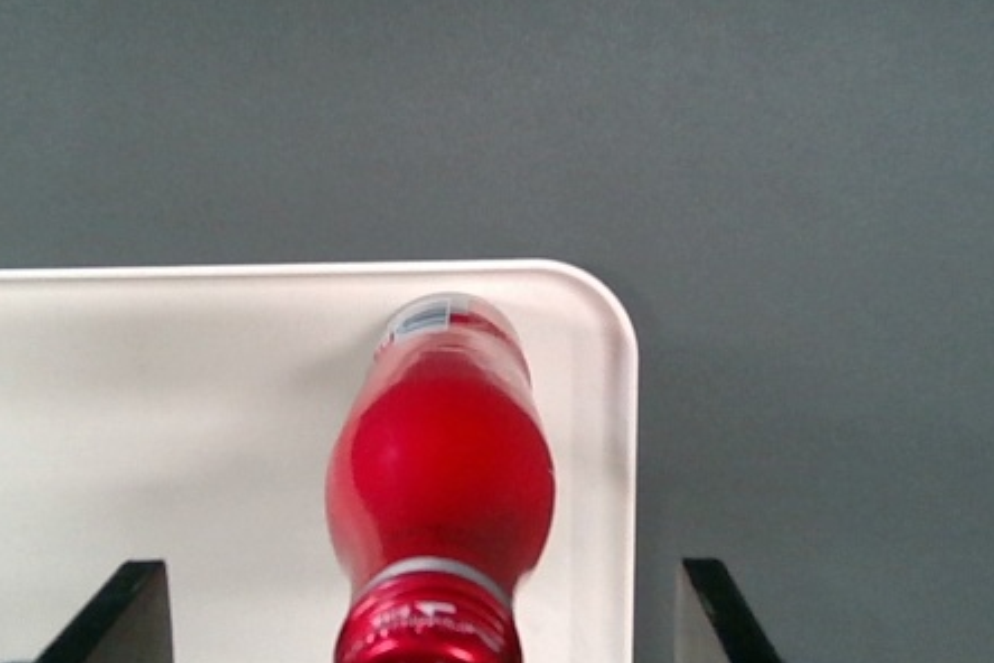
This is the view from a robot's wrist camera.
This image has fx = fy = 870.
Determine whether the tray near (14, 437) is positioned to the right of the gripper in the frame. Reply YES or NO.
NO
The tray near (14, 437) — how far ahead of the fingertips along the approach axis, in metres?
~0.137 metres
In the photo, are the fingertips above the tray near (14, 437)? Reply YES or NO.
NO
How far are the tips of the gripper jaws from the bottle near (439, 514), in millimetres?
~14 millimetres
